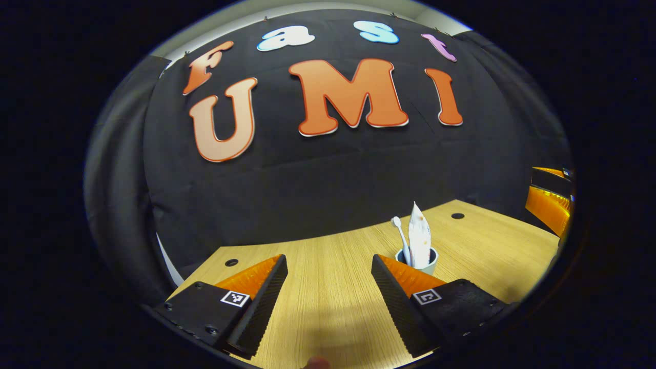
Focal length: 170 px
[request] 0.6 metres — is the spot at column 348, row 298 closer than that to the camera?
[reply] yes
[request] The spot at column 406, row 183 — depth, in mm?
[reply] approximately 653 millimetres
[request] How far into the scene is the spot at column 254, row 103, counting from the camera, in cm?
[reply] approximately 49 centimetres
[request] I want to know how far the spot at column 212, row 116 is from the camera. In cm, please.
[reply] approximately 47 centimetres
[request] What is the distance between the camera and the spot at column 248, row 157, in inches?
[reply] approximately 21 inches
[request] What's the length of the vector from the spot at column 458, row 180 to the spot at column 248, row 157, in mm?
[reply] approximately 962 millimetres
